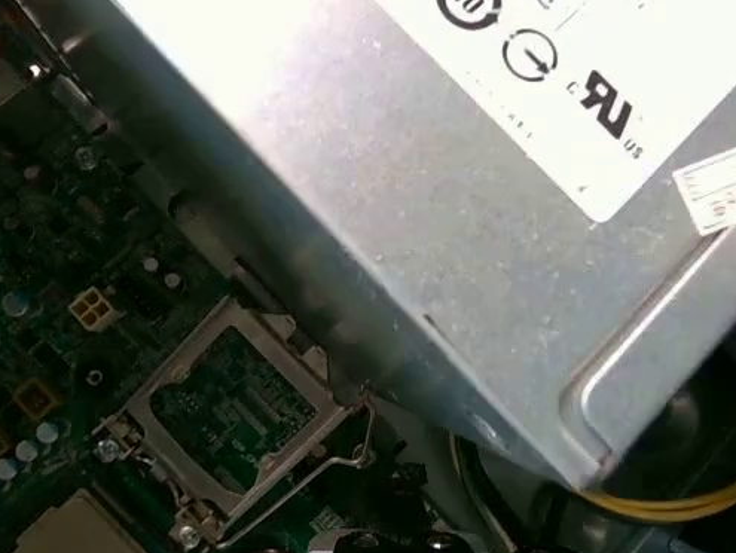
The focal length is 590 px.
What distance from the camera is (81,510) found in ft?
0.559

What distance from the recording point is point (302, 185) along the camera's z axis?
54 mm

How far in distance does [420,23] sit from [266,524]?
0.537ft

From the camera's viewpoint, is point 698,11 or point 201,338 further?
point 201,338

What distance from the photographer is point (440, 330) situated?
0.054m

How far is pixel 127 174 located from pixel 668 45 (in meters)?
0.173

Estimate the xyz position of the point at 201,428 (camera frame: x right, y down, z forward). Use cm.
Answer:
(-5.2, 4.8, 18.4)

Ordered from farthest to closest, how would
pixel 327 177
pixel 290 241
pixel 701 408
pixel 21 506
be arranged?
pixel 701 408
pixel 21 506
pixel 290 241
pixel 327 177

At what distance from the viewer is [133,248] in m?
0.188

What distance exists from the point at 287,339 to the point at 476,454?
7.4 cm

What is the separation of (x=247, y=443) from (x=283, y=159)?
14.9cm

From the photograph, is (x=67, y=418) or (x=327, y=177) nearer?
(x=327, y=177)

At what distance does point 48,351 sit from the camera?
0.179m

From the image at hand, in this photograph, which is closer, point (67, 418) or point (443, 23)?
point (443, 23)

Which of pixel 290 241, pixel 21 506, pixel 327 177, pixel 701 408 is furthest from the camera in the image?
pixel 701 408

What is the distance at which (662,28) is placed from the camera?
2.46 inches

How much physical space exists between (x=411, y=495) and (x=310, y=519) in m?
0.033

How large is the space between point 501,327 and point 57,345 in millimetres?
167

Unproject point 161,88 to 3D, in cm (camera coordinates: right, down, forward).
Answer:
(-2.6, -2.4, 7.2)

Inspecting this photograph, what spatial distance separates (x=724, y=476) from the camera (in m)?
0.209

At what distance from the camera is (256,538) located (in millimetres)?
180

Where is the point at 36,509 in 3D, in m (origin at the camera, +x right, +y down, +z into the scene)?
(-0.098, 0.069, 0.172)

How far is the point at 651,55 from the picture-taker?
0.203 feet
